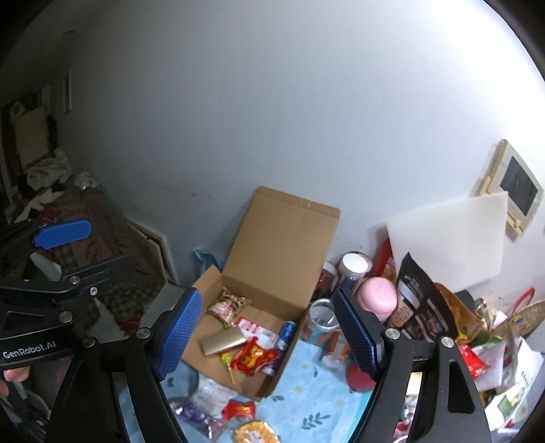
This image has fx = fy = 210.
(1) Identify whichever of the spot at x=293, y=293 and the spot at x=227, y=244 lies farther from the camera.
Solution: The spot at x=227, y=244.
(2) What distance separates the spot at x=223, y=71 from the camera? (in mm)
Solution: 410 millimetres.
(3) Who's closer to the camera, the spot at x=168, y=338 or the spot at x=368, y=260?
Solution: The spot at x=168, y=338.
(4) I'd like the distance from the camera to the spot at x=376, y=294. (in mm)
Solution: 418 millimetres.
